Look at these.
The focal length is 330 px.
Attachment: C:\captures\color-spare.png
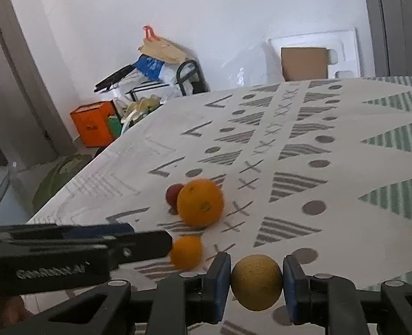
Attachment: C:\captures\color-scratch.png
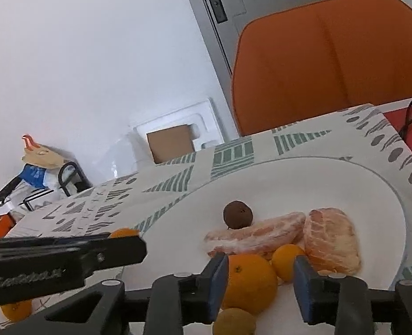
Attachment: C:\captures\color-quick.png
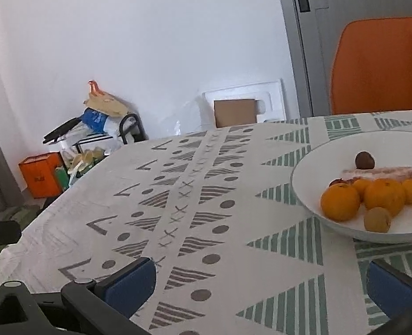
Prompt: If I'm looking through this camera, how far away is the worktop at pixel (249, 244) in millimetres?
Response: 324 mm

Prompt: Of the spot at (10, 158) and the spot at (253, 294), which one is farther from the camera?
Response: The spot at (10, 158)

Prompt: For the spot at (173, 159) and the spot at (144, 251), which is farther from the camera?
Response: The spot at (173, 159)

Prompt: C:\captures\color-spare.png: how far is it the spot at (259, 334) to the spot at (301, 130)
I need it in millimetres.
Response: 227 mm

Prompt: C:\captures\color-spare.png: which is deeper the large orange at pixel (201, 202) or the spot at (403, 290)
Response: The large orange at pixel (201, 202)

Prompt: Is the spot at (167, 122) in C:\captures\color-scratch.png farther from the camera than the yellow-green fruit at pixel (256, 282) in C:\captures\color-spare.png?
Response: Yes

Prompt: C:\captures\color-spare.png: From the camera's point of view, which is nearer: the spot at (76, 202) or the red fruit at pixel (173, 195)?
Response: The red fruit at pixel (173, 195)

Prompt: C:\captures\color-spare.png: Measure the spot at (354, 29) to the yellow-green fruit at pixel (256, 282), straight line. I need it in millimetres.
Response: 1606 mm

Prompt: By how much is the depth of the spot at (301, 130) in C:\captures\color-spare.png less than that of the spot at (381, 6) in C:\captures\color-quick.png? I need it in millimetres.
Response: 1022 mm

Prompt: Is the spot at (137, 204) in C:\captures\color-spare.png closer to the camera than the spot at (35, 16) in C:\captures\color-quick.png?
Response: Yes

